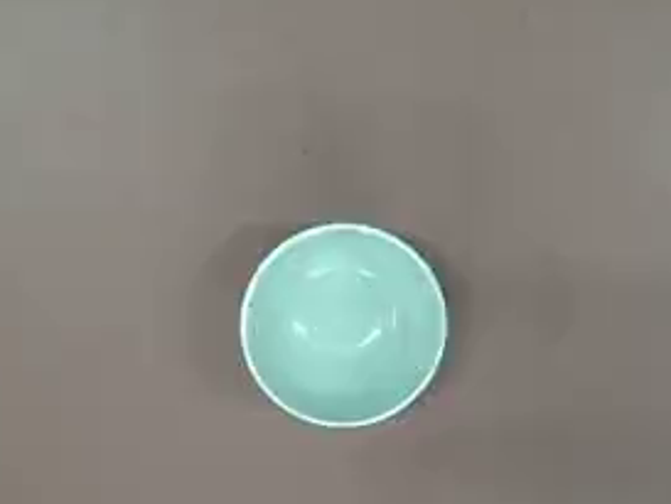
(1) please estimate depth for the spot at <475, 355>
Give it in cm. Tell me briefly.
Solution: 61.6 cm from the camera.
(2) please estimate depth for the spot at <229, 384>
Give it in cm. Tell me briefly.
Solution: 61.3 cm from the camera.
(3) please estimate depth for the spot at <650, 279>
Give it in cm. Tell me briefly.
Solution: 61.5 cm from the camera.
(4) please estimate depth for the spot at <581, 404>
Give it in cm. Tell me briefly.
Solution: 62.1 cm from the camera.
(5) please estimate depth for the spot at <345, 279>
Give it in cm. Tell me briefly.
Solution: 59.2 cm from the camera.
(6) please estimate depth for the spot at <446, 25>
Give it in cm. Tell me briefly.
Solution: 59.9 cm from the camera.
